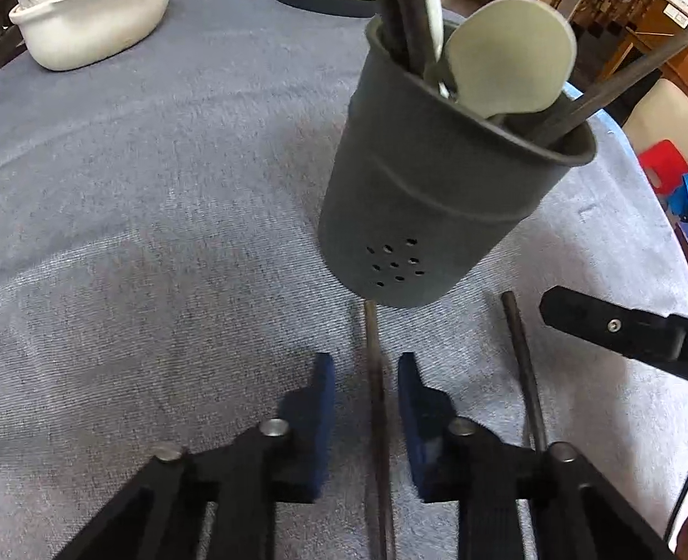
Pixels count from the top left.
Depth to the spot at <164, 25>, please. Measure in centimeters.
About 24.4 centimetres
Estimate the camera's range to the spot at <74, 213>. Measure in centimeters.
About 13.6 centimetres
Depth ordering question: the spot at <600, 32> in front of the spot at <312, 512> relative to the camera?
No
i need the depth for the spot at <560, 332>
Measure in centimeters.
About 16.7 centimetres
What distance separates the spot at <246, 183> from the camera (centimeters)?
About 16.7 centimetres
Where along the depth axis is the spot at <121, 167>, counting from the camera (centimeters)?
About 15.5 centimetres
